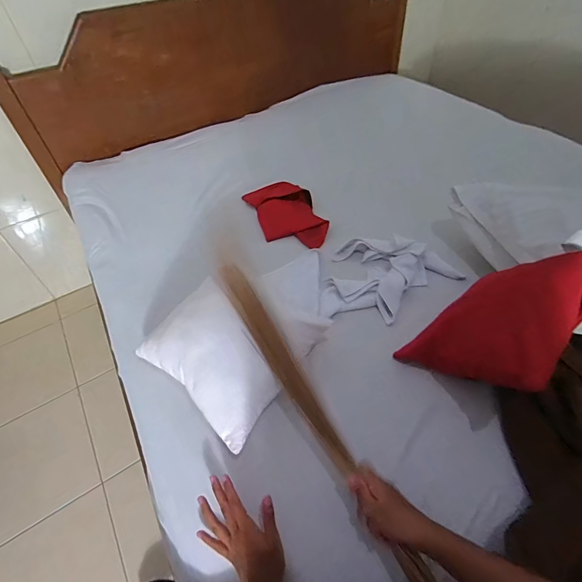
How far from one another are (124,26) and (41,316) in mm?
1273

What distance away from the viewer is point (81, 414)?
50.50 inches

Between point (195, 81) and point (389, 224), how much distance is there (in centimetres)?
93.2

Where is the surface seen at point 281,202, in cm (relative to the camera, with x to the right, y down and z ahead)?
(-2.8, -26.2, 103.4)

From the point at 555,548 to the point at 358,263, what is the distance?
0.607 m

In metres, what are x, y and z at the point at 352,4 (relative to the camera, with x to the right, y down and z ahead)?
(0.276, -1.277, 1.564)

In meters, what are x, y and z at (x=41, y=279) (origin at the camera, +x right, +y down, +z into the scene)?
(-1.136, -0.054, 1.590)

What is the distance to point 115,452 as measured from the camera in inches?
46.80

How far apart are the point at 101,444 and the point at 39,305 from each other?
82.4 cm

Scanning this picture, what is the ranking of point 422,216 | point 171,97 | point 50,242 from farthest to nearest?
point 50,242 → point 171,97 → point 422,216

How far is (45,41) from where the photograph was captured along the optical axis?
112.2cm

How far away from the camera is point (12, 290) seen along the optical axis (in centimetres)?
152.5

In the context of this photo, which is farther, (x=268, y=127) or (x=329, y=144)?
(x=268, y=127)

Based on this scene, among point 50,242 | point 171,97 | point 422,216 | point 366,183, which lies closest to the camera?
point 422,216

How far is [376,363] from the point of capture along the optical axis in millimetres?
673

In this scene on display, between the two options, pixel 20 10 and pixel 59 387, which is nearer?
pixel 20 10

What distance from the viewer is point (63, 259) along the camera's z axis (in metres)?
1.587

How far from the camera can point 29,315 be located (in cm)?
169.0

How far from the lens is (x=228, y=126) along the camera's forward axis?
1.460 metres

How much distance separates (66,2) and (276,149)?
785mm

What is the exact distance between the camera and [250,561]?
1.504 feet

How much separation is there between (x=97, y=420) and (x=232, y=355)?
955 mm

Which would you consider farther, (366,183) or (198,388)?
(366,183)
